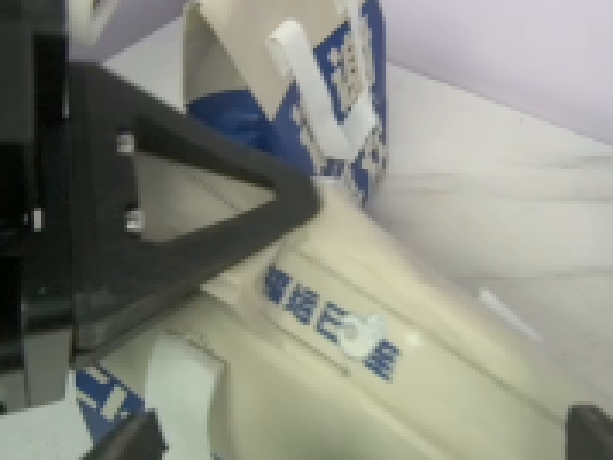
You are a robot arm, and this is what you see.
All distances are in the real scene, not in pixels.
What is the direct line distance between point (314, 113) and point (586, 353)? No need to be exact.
30 cm

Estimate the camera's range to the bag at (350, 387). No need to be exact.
About 14 cm.

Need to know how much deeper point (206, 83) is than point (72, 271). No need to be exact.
Roughly 22 cm farther from the camera.

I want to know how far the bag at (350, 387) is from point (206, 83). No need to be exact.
My estimate is 25 cm.

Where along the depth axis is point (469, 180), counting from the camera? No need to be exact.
The camera is 52 cm from point (469, 180).

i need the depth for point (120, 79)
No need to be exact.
Depth: 13 cm.

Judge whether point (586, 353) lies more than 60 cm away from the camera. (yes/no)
no

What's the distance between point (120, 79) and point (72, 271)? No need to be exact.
I'd say 5 cm.

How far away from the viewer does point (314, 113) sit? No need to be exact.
I'd estimate 34 cm.

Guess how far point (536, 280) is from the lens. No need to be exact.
Depth: 45 cm.

